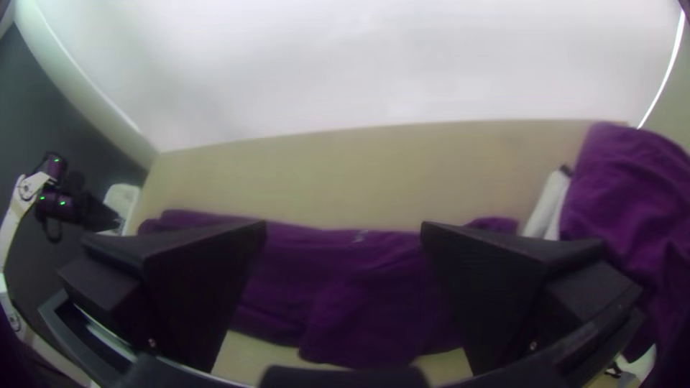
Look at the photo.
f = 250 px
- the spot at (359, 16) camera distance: 350 mm
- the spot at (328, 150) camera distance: 404 mm
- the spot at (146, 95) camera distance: 592 mm
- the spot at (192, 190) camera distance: 467 mm
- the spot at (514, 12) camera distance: 269 mm
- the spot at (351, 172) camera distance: 368 mm
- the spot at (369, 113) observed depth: 530 mm
